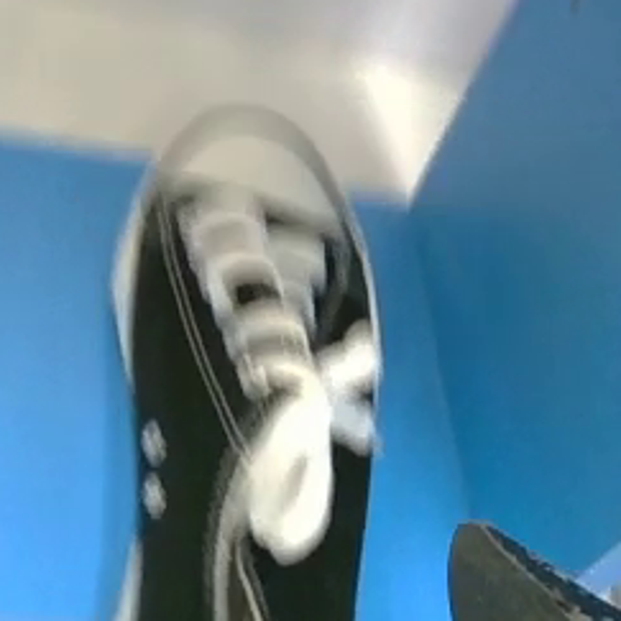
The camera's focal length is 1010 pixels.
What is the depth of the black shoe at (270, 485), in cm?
27.8
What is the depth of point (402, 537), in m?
0.325
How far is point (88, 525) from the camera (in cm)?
29.9
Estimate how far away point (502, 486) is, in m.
0.317
